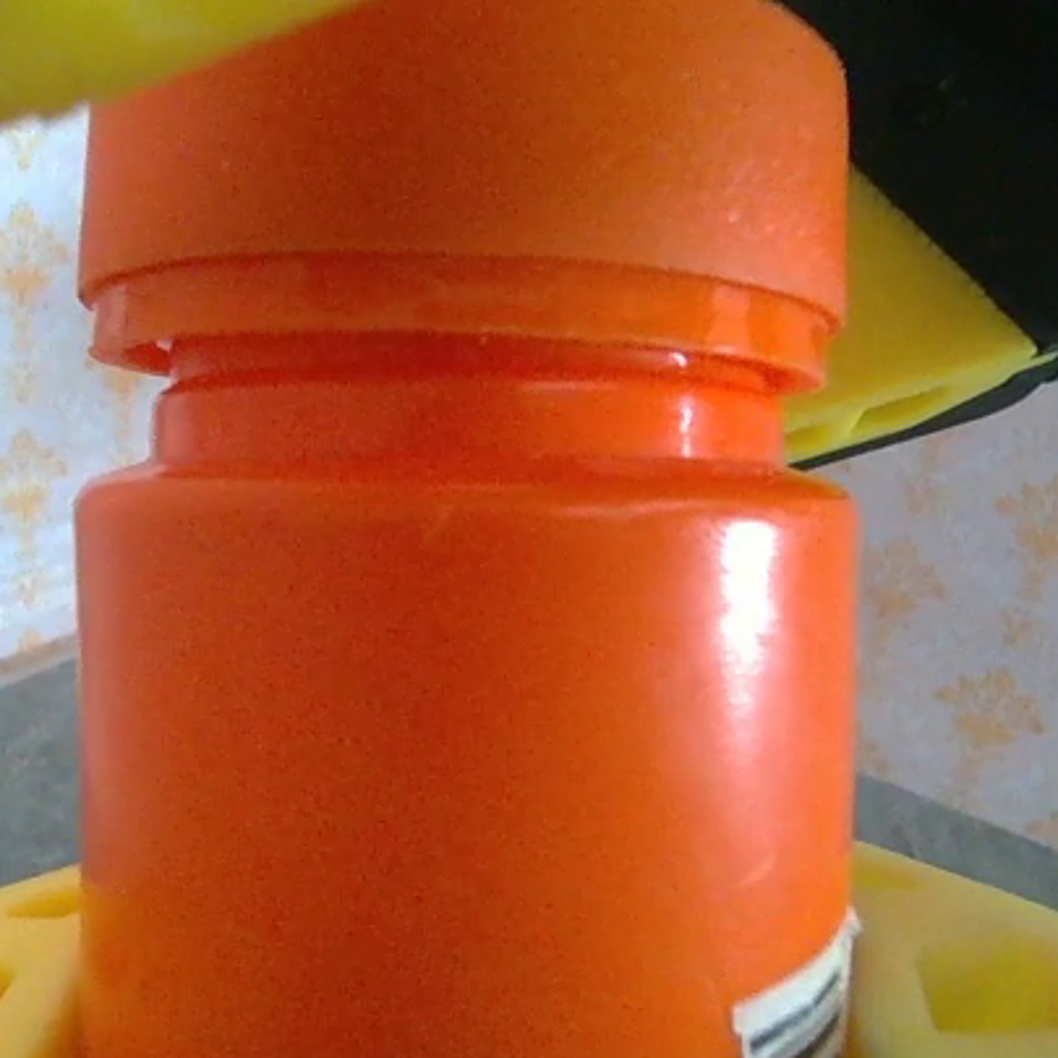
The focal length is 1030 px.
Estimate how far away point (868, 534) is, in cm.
62.9
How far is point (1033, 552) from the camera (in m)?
0.583
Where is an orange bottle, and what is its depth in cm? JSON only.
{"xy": [466, 586], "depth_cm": 5.0}
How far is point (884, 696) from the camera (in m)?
0.642
